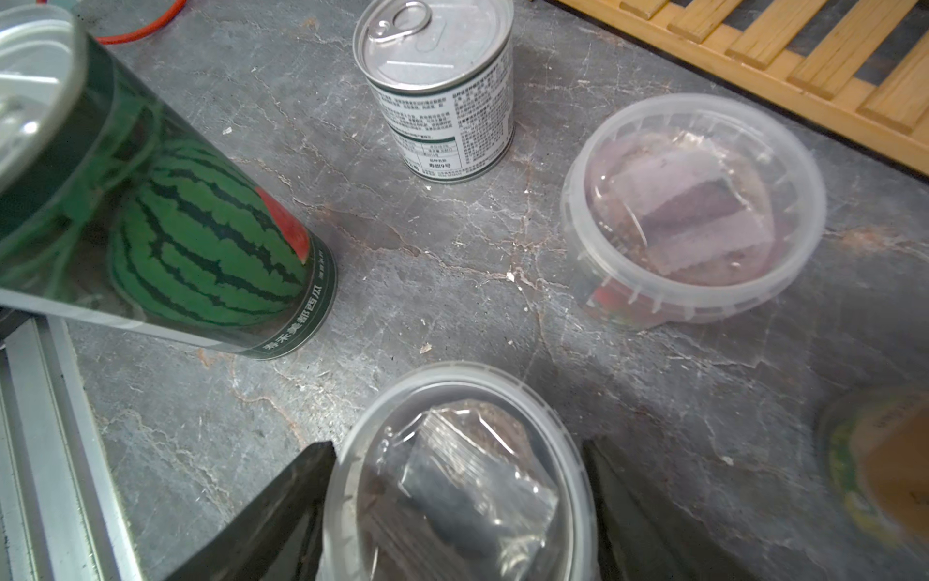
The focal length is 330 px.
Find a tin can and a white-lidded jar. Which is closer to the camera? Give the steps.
Tin can: pixel (433, 51), depth ≈ 14.9 cm
White-lidded jar: pixel (695, 180), depth ≈ 10.5 cm
Compare the depths: 10.5 < 14.9
Closer: white-lidded jar
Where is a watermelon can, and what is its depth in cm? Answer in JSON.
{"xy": [146, 240], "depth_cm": 9.4}
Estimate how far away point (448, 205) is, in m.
0.189
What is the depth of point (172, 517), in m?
0.157
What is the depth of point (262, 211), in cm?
13.2
